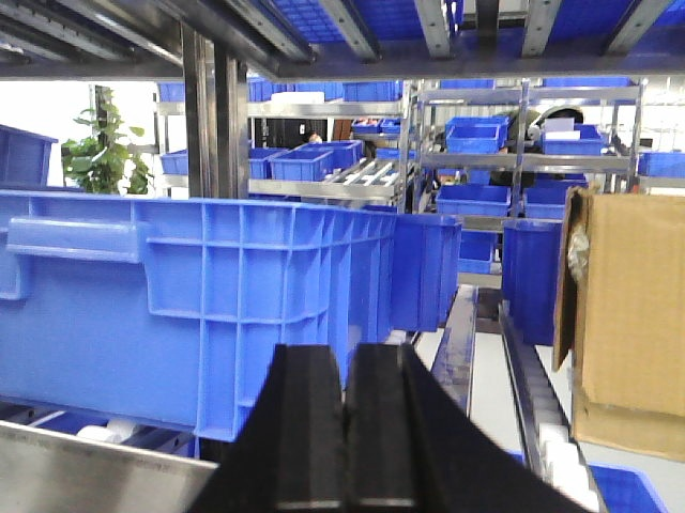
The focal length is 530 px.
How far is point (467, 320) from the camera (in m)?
0.758
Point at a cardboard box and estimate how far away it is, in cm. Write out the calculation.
Location: (619, 320)
Opposite edges: (619, 195), (619, 447)
Size in the image = 447 − 195 = 252 px
Actual size ≈ 18.8 cm
Distance from the camera = focal length × actual size / size in the image = 530 × 18.8 / 252 = 39.5 cm
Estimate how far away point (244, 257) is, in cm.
34.1
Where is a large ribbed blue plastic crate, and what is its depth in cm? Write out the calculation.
Location: (148, 309)
Opposite edges: (189, 429), (198, 199)
Size in the image = √((198 − 189)² + (429 − 199)²) = 230 px
Actual size ≈ 15.9 cm
Distance from the camera = focal length × actual size / size in the image = 530 × 15.9 / 230 = 36.6 cm
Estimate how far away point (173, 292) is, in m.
0.357
